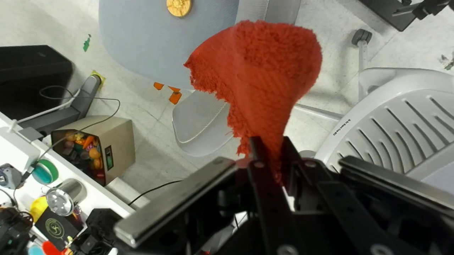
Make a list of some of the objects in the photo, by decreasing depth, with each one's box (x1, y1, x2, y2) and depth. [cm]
- orange plastic piece: [169, 92, 182, 104], 137.9 cm
- cardboard box: [51, 116, 135, 186], 133.2 cm
- round yellow object: [89, 148, 101, 159], 131.7 cm
- black box: [0, 45, 73, 120], 116.9 cm
- black box: [35, 207, 83, 251], 85.7 cm
- green tape roll: [32, 159, 59, 185], 83.5 cm
- gray office chair: [99, 0, 301, 156], 82.7 cm
- metal cup: [46, 178, 87, 216], 78.5 cm
- white plastic chair: [297, 43, 454, 193], 54.3 cm
- white plastic chair: [172, 0, 301, 157], 44.3 cm

